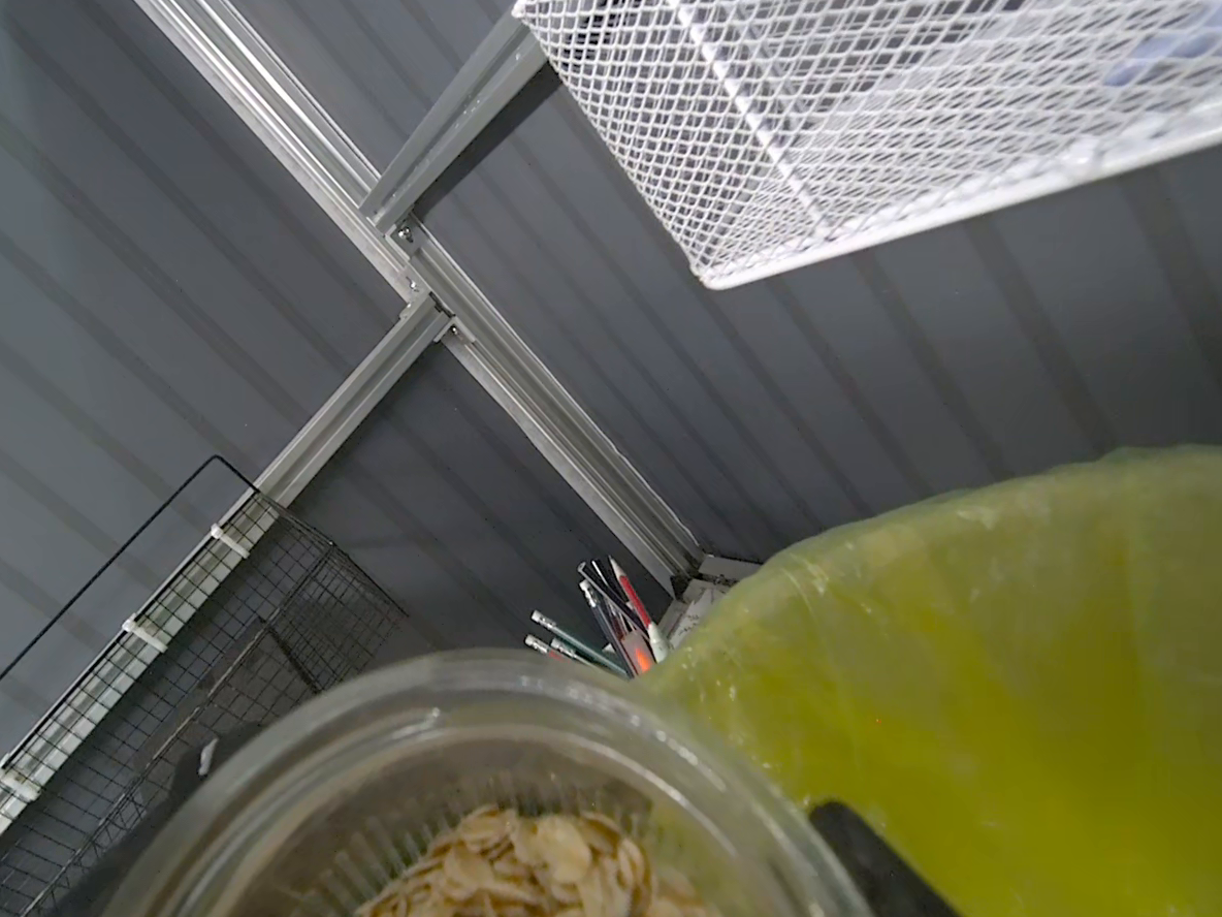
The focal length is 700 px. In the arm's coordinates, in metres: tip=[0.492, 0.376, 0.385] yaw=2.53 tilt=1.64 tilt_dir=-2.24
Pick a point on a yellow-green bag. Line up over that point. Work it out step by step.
Yellow-green bag: at (1160, 697)
Spot straight below the gripper: (516, 844)
Error right in the image ≈ 0.097 m
Error up in the image ≈ 0.066 m
Image right, in the arm's axes = (cos(yaw), sin(yaw)) = (cos(2.53), sin(2.53)) = (-0.819, 0.574)
Image up, in the arm's axes = (-sin(yaw), cos(yaw)) = (-0.574, -0.819)
Move = error right × image right + error up × image up = 0.097 × (-0.819, 0.574) + 0.066 × (-0.574, -0.819) = (-0.117, 0.002) m
Goal = tip + move = (0.492, 0.376) + (-0.117, 0.002) = (0.375, 0.378) m
Length of the move = √((-0.117)² + 0.002²) = 0.117 m
Lined up before the move (within 0.02 m)? 0.117 ≥ 0.02, so no
